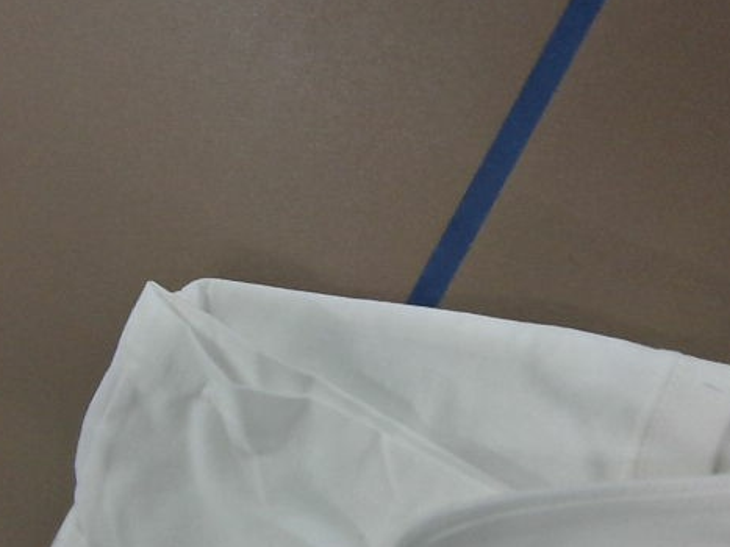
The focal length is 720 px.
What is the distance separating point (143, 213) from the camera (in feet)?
0.873

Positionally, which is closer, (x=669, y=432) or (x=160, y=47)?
(x=669, y=432)

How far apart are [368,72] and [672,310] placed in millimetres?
127

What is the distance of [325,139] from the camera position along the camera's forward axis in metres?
0.253

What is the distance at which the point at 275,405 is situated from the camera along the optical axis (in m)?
0.241

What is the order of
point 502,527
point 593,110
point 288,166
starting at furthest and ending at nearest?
point 288,166 → point 593,110 → point 502,527

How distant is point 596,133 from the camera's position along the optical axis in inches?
9.17

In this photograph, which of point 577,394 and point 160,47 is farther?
point 160,47

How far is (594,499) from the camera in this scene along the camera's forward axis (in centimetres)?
20.4

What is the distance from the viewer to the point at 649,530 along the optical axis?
0.673 ft

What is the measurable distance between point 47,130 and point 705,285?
24.2 cm

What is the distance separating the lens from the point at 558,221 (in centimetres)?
23.2

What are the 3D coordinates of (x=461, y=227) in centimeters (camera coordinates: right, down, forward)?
(3.2, -1.5, 23.8)

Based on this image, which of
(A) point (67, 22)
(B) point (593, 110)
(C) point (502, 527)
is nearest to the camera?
(C) point (502, 527)

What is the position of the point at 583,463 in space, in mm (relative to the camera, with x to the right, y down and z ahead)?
(65, 57, 215)

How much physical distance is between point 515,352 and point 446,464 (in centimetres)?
4.1

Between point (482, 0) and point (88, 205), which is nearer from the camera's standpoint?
point (482, 0)

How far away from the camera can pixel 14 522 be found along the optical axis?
0.869 ft

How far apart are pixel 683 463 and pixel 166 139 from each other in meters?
0.204

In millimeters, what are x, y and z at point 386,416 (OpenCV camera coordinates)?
(7, 46, 231)

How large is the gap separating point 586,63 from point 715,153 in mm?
49

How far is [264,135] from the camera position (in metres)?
0.258

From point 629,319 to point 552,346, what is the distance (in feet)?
0.087
